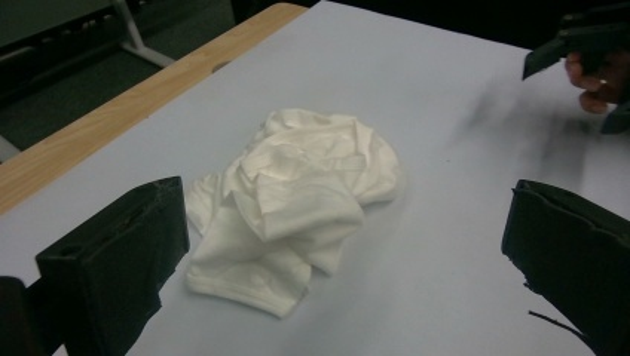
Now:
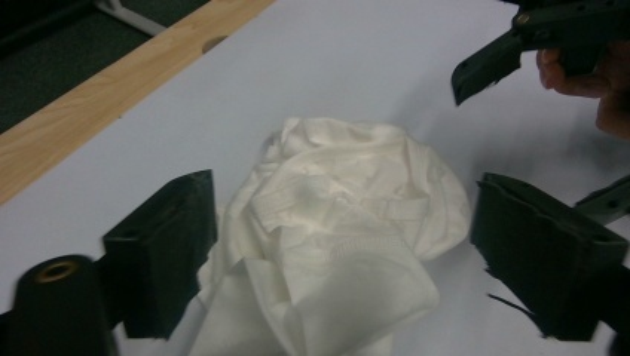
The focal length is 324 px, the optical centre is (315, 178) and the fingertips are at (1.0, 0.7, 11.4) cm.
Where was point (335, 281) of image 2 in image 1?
[292, 203]
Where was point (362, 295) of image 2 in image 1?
[307, 206]
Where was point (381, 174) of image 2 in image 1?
[336, 146]
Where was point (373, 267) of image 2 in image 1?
[318, 192]
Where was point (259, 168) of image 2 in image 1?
[249, 146]
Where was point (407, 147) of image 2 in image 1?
[356, 128]
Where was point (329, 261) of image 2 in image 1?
[289, 193]
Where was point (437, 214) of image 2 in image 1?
[373, 171]
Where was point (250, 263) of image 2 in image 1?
[236, 194]
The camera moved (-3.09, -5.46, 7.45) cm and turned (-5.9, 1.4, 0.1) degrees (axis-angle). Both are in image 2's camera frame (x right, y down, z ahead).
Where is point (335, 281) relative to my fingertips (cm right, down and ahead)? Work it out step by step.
In image 1: (292, 203)
Lens distortion: small
Corrected for the turn = (292, 203) rotated by (5.9, -1.4, -0.1) degrees = (284, 170)
Shift in y = 170 - 281 = -111 px
Pixels from centre = 170 - 178 = -8 px
Depth = (focal length · move down - pixels from centre · move ahead) / shift = (324 · (-5.46) - (-8) · 7.45) / (-111) = (-1769.04 - (-59.6)) / (-111) = -1709.44 / (-111) = 15.4 cm
Right of the camera = (x - centre x) · depth / focal length = (335 - 315) · 15.4 / 324 = 1.0 cm
Down from the camera = (y - centre y) · depth / focal length = (281 - 178) · 15.4 / 324 = 4.9 cm
Offset = (right, down, depth) - fingertips = (1.0, 4.9, 15.4) - (1.0, 0.7, 11.4) = (0.0, 4.2, 4.0) cm
If I closed now, would that point be between the fingertips? no
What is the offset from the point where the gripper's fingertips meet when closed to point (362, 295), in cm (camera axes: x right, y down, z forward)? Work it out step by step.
In image 1: (307, 206)
Lens distortion: small
Corrected for the turn = (307, 206) rotated by (5.9, -1.4, -0.1) degrees = (299, 173)
Shift in y = 173 - 295 = -122 px
Pixels from centre = 173 - 178 = -5 px
Depth = (focal length · move down - pixels from centre · move ahead) / shift = (324 · (-5.46) - (-5) · 7.45) / (-122) = (-1769.04 - (-37.25)) / (-122) = -1731.79 / (-122) = 14.2 cm
Right of the camera = (x - centre x) · depth / focal length = (362 - 315) · 14.2 / 324 = 2.1 cm
Down from the camera = (y - centre y) · depth / focal length = (295 - 178) · 14.2 / 324 = 5.1 cm
Offset = (right, down, depth) - fingertips = (2.1, 5.1, 14.2) - (1.0, 0.7, 11.4) = (1.1, 4.4, 2.8) cm
If I closed now, would that point be between the fingertips? no
